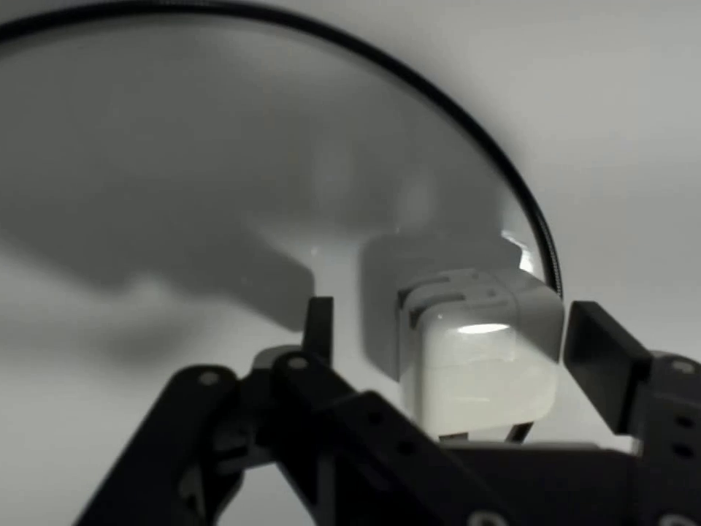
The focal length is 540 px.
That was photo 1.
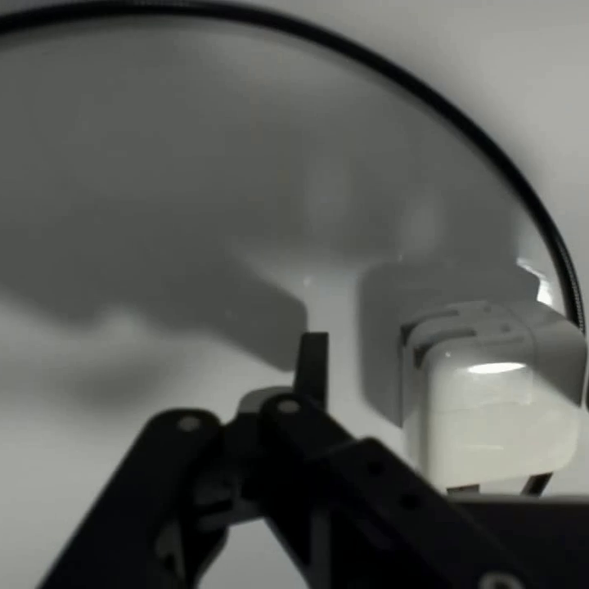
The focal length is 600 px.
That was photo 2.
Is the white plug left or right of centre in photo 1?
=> right
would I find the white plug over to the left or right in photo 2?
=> right
